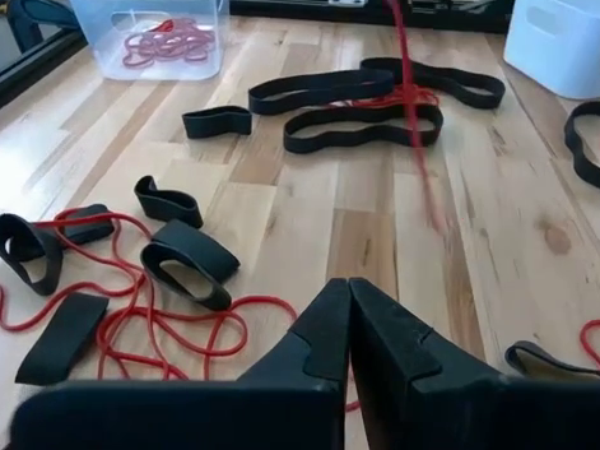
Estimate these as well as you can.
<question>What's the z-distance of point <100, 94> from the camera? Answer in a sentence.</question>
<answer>From the viewpoint of this photo, point <100, 94> is 411 mm away.</answer>
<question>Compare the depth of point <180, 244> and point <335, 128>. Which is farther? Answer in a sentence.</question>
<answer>Comparing how far point <180, 244> and point <335, 128> are from the camera, the farther is point <335, 128>.</answer>
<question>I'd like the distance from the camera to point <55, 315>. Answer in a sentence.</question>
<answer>In camera coordinates, point <55, 315> has a depth of 201 mm.</answer>
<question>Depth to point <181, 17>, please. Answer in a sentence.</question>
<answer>In this image, the depth of point <181, 17> is roughly 384 mm.</answer>
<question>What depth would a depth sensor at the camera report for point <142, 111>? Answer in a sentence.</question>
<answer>In this image, the depth of point <142, 111> is roughly 388 mm.</answer>
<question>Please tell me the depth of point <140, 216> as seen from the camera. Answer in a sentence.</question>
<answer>The range from the camera to point <140, 216> is 286 mm.</answer>
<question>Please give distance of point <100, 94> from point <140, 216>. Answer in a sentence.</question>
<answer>The actual distance between point <100, 94> and point <140, 216> is close to 196 mm.</answer>
